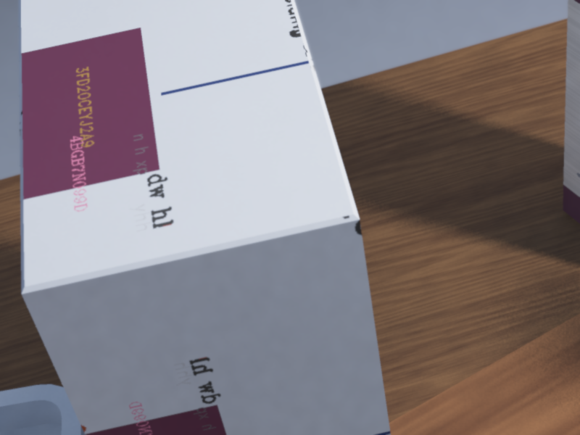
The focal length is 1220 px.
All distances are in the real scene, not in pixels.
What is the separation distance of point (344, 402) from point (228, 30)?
0.267 feet

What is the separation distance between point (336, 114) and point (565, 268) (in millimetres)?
133

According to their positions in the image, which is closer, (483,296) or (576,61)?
(576,61)

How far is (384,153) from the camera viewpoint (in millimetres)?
521

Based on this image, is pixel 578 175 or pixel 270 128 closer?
pixel 270 128

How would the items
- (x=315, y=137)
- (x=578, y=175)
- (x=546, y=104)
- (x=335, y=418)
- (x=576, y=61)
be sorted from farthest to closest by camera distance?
(x=546, y=104)
(x=578, y=175)
(x=576, y=61)
(x=335, y=418)
(x=315, y=137)

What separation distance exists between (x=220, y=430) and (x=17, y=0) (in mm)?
1659

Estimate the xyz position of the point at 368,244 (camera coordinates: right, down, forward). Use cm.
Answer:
(3.1, 1.1, 48.5)

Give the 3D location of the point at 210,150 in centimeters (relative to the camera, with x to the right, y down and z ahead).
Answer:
(-1.5, -1.3, 23.0)

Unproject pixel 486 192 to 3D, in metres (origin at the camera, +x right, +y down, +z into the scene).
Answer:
(0.080, -0.010, 0.496)

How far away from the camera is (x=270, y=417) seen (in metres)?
0.248

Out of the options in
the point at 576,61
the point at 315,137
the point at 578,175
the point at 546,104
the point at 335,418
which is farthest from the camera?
the point at 546,104

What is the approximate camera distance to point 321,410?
25.0 centimetres

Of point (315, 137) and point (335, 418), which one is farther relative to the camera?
point (335, 418)

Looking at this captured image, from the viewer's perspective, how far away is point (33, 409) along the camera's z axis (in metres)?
0.434

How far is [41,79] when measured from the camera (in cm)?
25.4

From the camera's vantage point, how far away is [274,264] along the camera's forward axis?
21.8cm

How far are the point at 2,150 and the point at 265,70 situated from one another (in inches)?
54.41

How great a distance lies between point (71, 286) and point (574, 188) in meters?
0.293

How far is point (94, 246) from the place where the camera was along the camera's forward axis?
0.711ft

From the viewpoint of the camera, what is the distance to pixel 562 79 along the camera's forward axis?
539 millimetres

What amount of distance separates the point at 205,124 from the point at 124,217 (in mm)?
27

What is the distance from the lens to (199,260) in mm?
214
